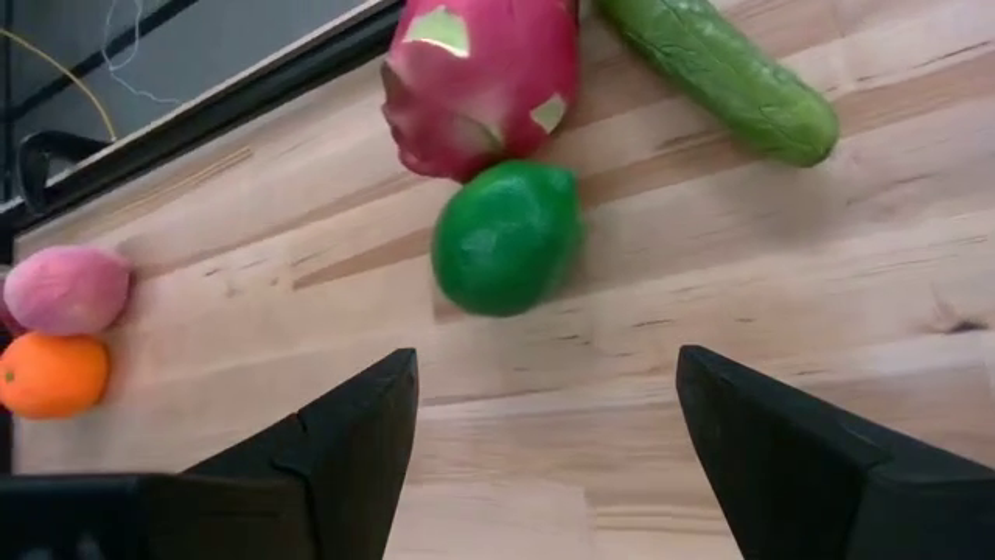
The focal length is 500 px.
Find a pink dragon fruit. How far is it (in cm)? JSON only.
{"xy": [479, 70], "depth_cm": 21.8}
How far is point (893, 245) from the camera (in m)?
0.208
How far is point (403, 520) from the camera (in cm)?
29.9
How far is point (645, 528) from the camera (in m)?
0.238
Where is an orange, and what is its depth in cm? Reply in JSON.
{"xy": [50, 374], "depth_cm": 40.7}
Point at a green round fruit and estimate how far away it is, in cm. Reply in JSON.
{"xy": [506, 238], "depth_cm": 21.9}
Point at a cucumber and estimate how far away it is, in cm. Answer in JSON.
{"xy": [715, 70], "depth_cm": 21.7}
